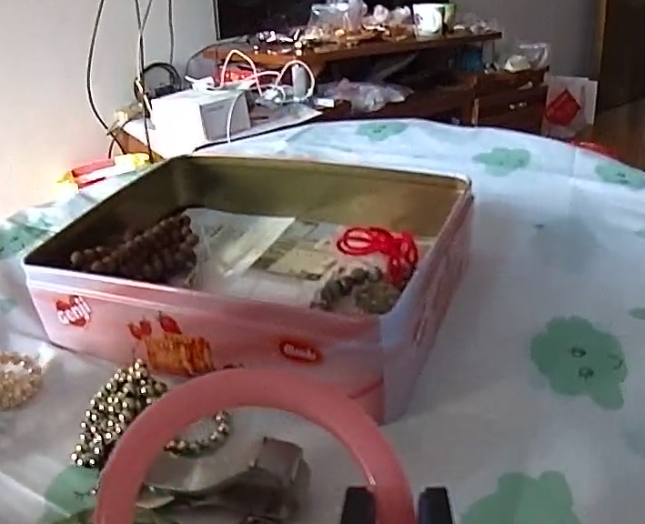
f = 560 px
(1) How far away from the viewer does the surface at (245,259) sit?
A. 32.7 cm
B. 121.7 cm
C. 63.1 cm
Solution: A
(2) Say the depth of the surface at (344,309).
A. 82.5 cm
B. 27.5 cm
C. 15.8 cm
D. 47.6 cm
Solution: B
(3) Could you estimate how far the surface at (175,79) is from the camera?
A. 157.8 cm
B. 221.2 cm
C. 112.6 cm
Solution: A
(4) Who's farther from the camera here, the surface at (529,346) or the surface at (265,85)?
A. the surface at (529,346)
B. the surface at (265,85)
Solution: B
